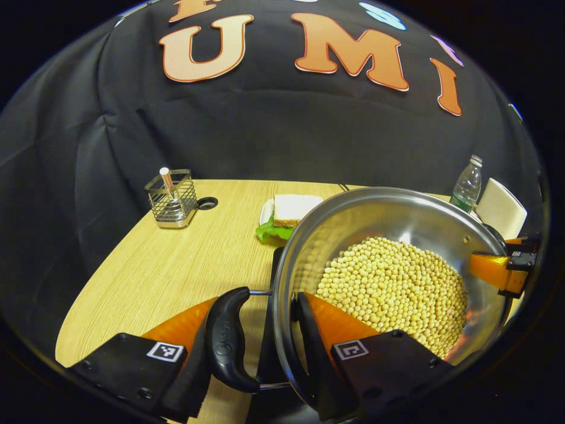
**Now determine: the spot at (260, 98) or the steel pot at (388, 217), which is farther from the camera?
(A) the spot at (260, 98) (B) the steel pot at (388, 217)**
(A) the spot at (260, 98)

